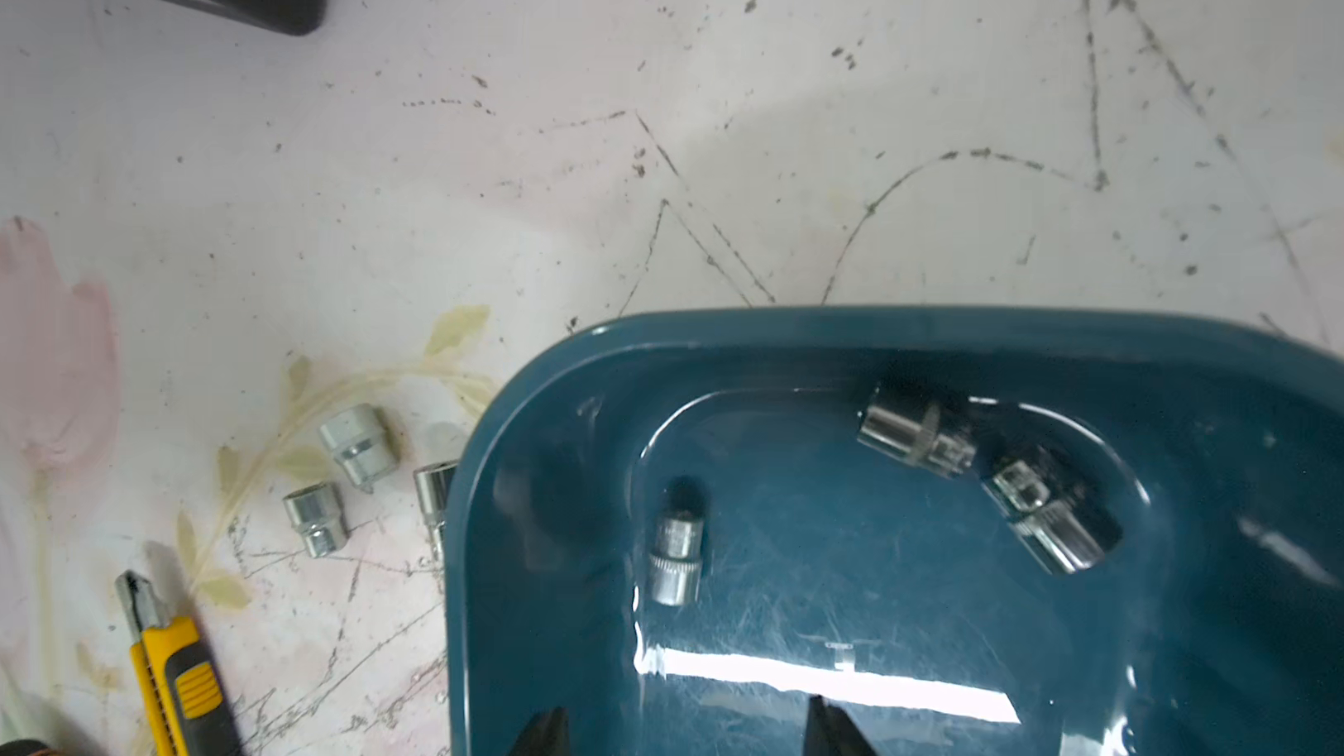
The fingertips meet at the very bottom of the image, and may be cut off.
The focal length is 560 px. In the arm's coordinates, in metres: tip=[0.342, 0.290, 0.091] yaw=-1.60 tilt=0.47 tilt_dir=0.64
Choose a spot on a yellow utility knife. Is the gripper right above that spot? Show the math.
Yellow utility knife: at (188, 719)
Spot straight below the gripper: (756, 585)
Gap right in the image: about -0.242 m
Gap up in the image: about -0.082 m
Image right, in the arm's axes = (cos(yaw), sin(yaw)) = (cos(-1.60), sin(-1.60)) = (-0.029, -1.000)
Image up, in the arm's axes = (-sin(yaw), cos(yaw)) = (1.000, -0.029)
Move = gap right * image right + gap up * image up = -0.242 * (-0.029, -1.000) + (-0.082) * (1.000, -0.029) = (-0.075, 0.244) m
New position = tip + move = (0.342, 0.290) + (-0.075, 0.244) = (0.267, 0.534) m
Length of the move = sqrt((-0.075)^2 + 0.244^2) = 0.255 m
Lined up (within 0.02 m)? 0.255 >= 0.02, so no
